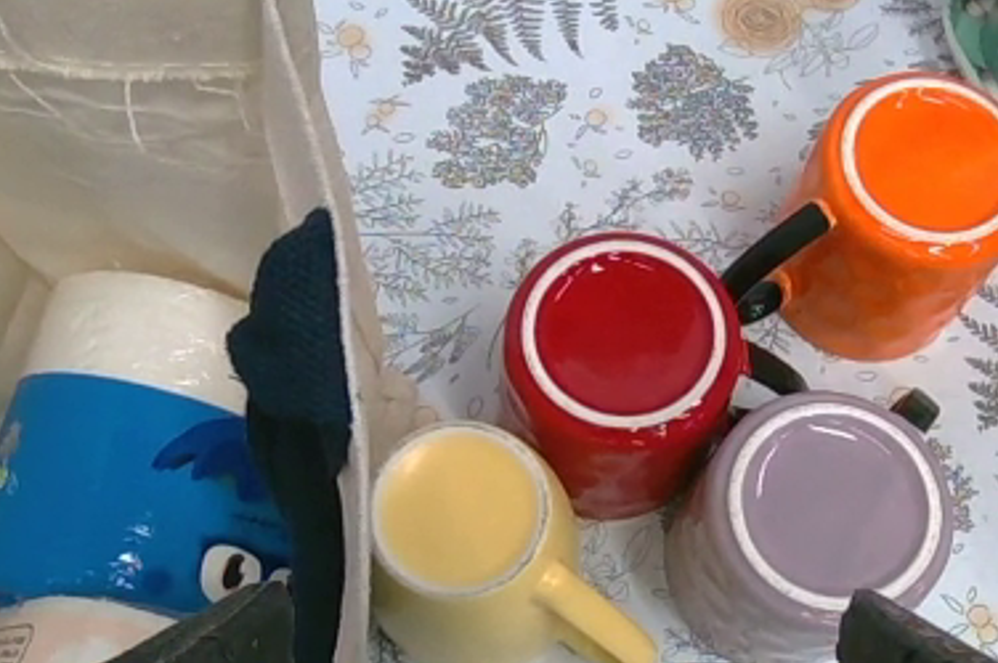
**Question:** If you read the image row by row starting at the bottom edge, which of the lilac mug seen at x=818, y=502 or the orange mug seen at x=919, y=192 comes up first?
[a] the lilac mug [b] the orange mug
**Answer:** a

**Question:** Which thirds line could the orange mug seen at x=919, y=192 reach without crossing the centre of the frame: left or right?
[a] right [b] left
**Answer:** a

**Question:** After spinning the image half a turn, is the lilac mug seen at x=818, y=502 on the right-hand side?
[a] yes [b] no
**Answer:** b

